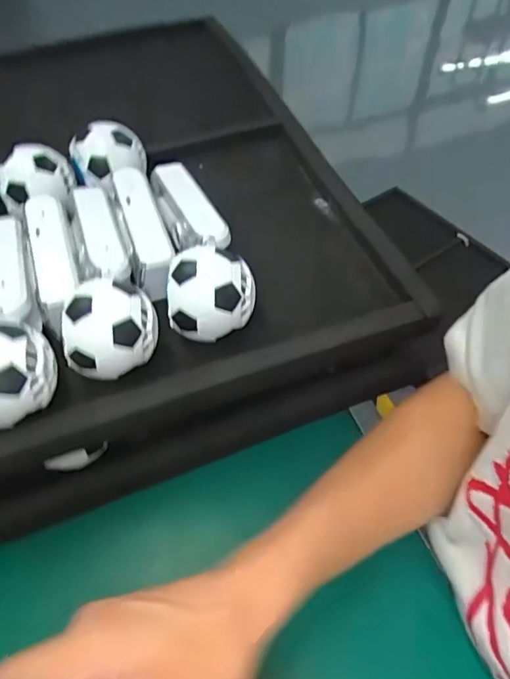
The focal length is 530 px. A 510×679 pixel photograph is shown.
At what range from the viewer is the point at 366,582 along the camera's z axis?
37.6 cm

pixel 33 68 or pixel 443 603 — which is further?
pixel 33 68

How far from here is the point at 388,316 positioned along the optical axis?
0.370 meters

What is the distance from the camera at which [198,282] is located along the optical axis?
330 mm

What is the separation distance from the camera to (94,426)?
12.91 inches

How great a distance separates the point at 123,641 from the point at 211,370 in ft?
0.528

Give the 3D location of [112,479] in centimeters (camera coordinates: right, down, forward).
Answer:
(-10.4, 10.2, 38.5)

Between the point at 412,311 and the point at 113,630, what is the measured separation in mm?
267

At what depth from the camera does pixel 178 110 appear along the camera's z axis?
0.543m

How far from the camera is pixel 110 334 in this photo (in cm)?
31.5

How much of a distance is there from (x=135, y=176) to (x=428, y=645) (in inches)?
16.02

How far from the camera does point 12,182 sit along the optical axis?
1.352 ft

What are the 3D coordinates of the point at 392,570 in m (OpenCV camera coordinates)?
(0.098, 0.165, 0.376)

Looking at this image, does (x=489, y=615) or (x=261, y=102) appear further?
(x=261, y=102)

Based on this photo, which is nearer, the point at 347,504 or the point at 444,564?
the point at 347,504

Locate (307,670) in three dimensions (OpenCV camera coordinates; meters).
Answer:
(0.035, 0.222, 0.353)

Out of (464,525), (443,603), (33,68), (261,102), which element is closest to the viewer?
(464,525)

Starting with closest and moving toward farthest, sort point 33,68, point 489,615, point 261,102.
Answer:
point 489,615 → point 261,102 → point 33,68

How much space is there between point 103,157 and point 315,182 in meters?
0.182

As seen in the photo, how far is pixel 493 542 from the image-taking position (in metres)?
0.294

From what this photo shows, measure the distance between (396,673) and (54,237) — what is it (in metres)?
0.382

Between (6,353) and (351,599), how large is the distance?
0.928 feet

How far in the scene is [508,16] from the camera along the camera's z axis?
0.247 meters
